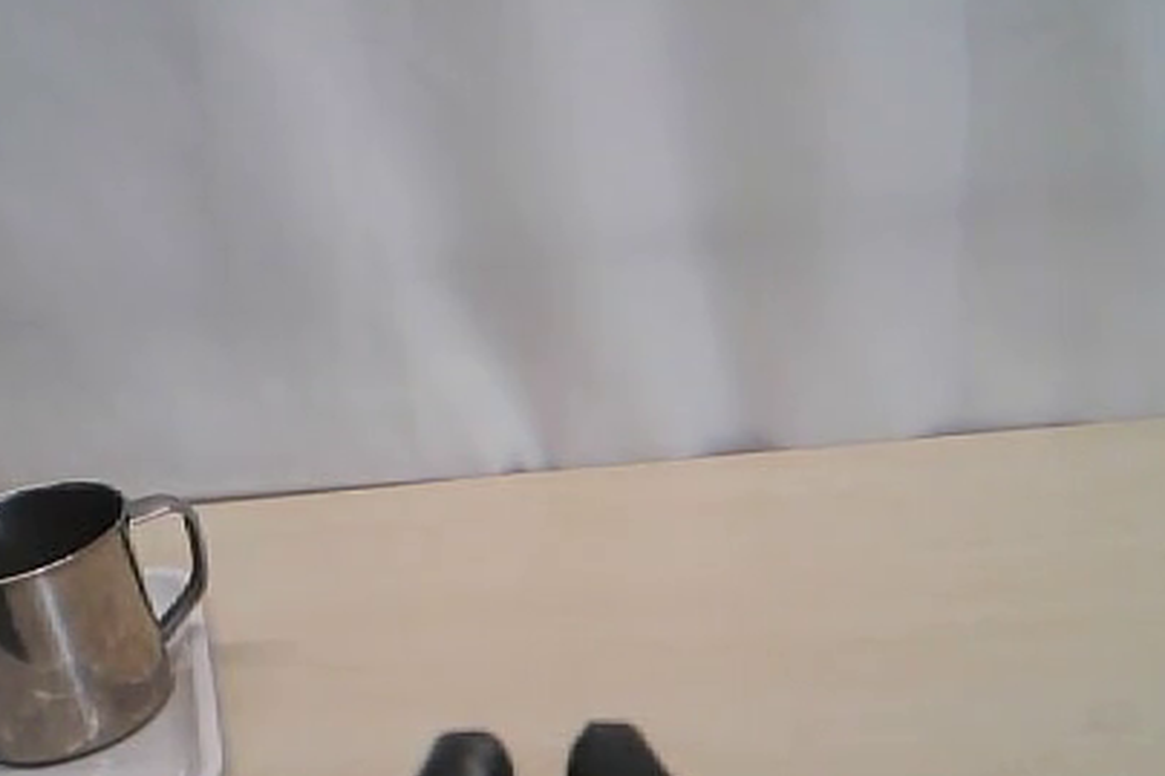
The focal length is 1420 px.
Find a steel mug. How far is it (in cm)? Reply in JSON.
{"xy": [50, 638], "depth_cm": 53.6}
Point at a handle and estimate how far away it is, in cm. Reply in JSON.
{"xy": [160, 506], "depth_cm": 62.8}
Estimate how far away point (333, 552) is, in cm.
72.0
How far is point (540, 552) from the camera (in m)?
0.689
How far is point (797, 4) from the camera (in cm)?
66.4
